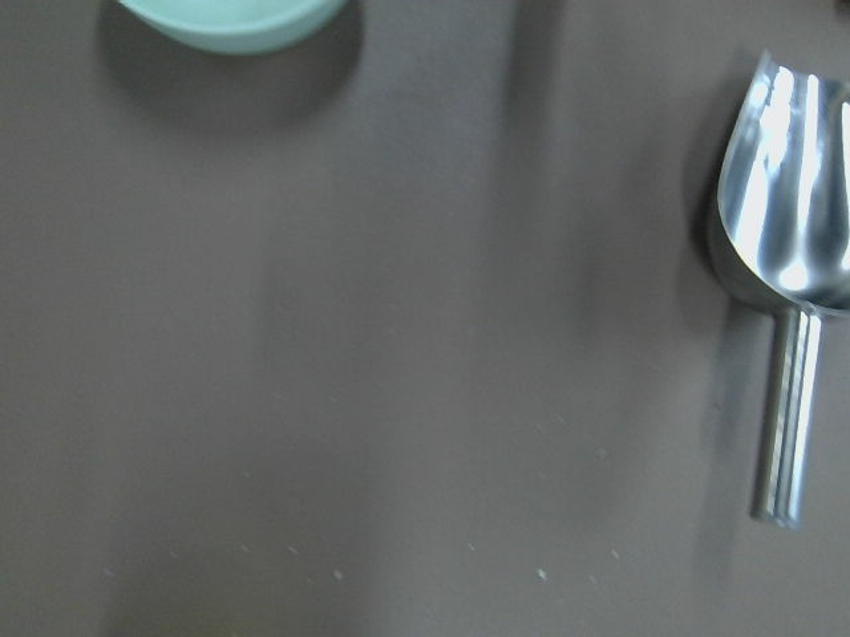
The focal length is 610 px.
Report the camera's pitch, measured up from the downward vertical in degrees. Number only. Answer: 6
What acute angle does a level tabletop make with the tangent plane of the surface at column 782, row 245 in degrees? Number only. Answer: 6
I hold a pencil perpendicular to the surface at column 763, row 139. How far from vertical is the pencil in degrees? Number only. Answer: 22
